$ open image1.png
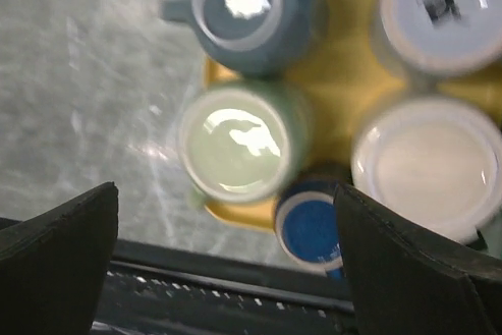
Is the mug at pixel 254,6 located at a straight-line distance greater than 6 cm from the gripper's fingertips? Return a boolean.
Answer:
True
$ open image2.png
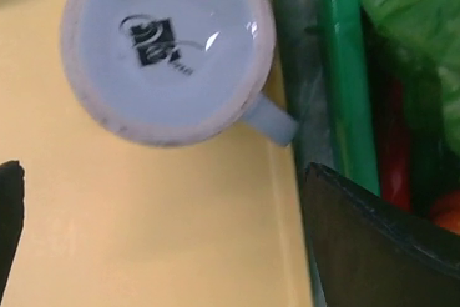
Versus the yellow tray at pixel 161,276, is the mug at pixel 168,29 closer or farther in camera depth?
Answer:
Closer
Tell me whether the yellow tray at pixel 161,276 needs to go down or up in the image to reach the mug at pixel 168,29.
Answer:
Up
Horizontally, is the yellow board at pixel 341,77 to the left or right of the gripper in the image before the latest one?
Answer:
Right
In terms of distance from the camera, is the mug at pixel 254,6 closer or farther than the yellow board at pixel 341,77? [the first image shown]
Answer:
Closer
